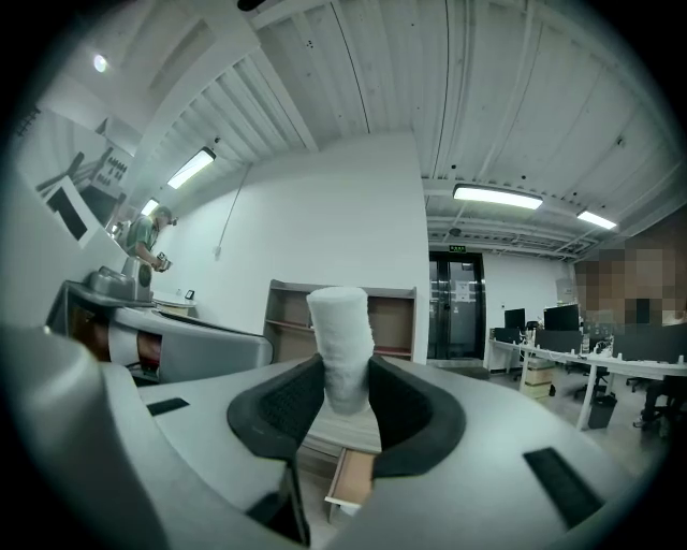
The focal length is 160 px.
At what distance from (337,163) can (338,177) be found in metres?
0.196

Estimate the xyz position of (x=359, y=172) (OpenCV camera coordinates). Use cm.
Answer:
(10.8, -84.7, 120.4)

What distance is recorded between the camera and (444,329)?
126.27 inches

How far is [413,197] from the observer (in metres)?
1.028

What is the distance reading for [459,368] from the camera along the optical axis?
273.8 cm

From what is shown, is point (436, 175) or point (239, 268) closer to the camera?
point (239, 268)

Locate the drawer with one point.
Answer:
[353, 477]

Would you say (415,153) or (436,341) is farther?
(436,341)

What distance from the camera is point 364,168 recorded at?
1.204 metres

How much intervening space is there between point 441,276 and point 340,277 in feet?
11.013

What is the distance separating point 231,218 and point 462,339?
461.9 cm

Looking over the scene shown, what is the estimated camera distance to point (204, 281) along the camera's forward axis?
1.403m

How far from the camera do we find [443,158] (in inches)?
58.34

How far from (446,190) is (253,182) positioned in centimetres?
234.3

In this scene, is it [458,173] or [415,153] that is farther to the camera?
[458,173]

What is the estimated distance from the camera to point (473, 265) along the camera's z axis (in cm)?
330.0

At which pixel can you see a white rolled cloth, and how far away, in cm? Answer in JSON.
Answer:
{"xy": [341, 342], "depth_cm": 9.4}

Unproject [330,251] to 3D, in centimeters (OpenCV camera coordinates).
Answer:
(-10.7, -15.8, 108.1)

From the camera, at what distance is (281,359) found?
3.247 feet
